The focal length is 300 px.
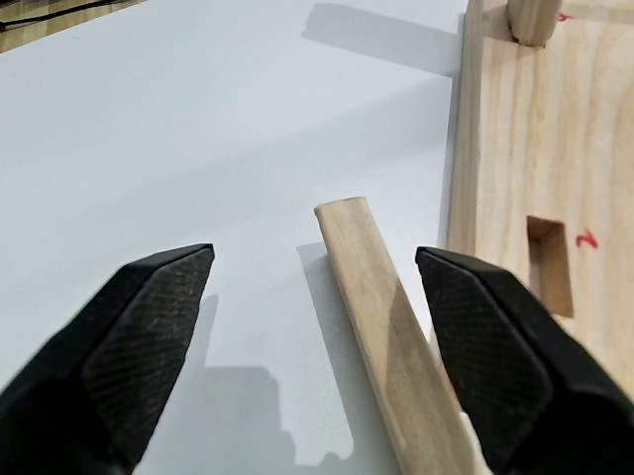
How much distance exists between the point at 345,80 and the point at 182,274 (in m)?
0.159

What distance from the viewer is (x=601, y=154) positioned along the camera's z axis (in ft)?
0.413

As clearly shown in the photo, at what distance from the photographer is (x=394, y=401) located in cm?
8.7

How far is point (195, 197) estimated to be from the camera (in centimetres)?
15.6

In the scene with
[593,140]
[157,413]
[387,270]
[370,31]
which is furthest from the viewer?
[370,31]

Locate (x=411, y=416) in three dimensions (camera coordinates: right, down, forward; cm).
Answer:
(2.7, 4.8, 8.5)

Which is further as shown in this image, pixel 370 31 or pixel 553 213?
pixel 370 31

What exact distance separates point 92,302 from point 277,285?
7.7cm

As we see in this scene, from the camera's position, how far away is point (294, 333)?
4.85 inches

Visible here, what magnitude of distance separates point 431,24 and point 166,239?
0.215 metres

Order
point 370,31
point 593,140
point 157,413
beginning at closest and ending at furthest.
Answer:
point 157,413 < point 593,140 < point 370,31

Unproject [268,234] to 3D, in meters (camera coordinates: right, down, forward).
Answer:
(-0.023, -0.006, 0.144)

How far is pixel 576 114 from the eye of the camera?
0.134m

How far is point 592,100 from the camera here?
13.7 cm

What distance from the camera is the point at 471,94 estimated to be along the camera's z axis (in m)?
0.152

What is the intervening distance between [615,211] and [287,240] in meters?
0.133

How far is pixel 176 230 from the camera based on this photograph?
149mm

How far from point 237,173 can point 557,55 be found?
17.2 centimetres

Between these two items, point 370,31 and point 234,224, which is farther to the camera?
point 370,31

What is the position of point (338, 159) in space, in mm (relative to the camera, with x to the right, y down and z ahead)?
(12, -46, 160)

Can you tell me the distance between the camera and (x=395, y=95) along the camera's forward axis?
0.176 meters

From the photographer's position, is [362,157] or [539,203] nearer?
[539,203]

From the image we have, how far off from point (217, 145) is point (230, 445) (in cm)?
14.5
